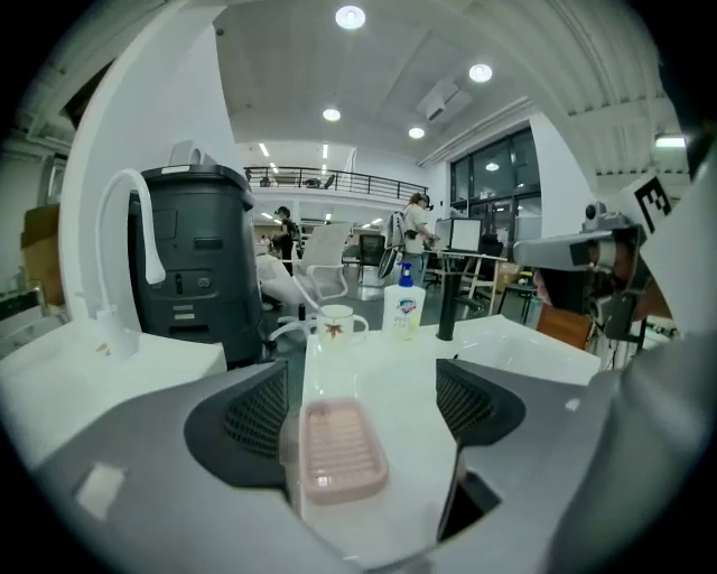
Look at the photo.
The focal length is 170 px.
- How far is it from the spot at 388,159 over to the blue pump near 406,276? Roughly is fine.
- Roughly 7106 millimeters in a straight line.
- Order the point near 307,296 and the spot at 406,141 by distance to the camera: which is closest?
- The point near 307,296 is closest.
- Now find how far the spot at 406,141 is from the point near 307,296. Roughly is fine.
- They're about 7111 millimeters apart.
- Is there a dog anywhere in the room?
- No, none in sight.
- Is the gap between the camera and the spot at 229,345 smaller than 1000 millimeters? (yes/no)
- Yes
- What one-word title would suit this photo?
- Workshop
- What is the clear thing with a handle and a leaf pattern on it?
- A glass mug
